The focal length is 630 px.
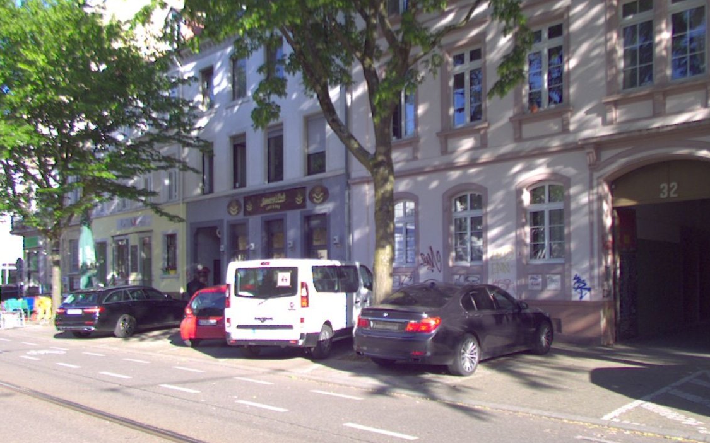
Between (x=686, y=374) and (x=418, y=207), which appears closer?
(x=686, y=374)

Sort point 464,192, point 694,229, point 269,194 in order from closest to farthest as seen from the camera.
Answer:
point 464,192, point 694,229, point 269,194

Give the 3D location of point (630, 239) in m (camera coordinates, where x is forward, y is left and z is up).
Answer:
(14.81, -6.52, -0.41)

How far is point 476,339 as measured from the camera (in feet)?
34.1

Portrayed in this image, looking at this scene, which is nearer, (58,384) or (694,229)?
(58,384)

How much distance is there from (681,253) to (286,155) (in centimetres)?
1527

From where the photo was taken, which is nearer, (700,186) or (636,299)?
(700,186)

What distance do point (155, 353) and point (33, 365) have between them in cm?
278

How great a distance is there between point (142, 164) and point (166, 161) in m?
1.43

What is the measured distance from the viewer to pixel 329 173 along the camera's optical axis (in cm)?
2009

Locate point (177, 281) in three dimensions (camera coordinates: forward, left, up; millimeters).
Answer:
(26061, 7343, -2447)

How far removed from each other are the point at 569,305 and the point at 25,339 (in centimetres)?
1649

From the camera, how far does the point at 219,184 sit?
24.3 metres

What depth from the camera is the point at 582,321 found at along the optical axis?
1394 centimetres

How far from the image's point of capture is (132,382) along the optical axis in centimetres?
1017

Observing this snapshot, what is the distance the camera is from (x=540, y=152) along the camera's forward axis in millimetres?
14891

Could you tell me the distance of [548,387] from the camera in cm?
921

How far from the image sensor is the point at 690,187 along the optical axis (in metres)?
13.2

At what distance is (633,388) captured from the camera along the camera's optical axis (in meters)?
8.99

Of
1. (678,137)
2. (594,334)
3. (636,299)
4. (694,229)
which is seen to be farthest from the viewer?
(694,229)

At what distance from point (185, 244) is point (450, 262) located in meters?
13.1

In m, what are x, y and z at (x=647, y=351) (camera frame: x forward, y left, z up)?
(13.03, -6.18, -2.66)

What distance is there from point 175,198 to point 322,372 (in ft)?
58.2
